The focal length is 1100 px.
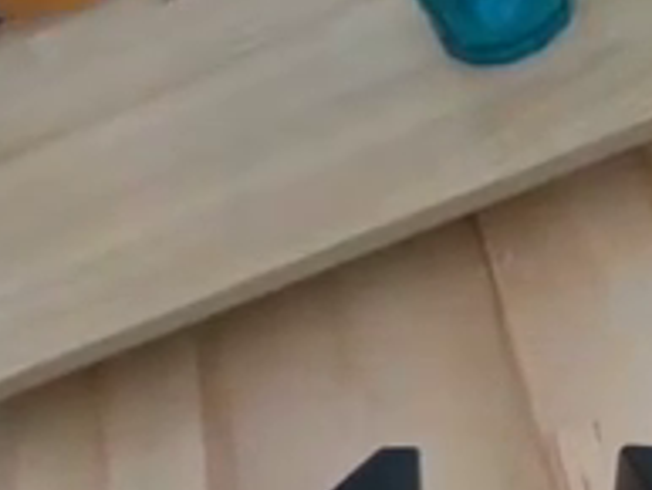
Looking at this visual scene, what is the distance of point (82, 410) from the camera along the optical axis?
0.51 metres

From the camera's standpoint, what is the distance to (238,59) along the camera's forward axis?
1.754 feet

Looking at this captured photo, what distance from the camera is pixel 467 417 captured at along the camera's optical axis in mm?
424

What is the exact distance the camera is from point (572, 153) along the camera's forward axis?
16.66 inches

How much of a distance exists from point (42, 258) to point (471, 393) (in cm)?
20.8

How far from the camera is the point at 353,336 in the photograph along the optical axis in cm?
46.9

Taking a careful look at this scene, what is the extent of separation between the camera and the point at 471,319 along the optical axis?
45.0 cm

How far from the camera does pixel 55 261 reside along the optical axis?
0.50m

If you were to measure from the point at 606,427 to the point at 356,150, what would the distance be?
15.7 cm

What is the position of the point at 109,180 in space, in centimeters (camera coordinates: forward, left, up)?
(52.1, 9.8, 2.9)

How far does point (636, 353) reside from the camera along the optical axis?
41.0cm

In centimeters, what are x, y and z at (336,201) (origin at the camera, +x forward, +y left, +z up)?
(45.7, -0.6, 1.8)

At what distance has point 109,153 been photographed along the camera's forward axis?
0.53m

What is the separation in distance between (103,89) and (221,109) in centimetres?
8.1

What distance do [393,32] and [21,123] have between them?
202mm

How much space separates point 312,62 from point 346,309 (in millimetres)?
118

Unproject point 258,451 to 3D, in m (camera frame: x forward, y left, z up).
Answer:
(0.455, 0.027, -0.086)
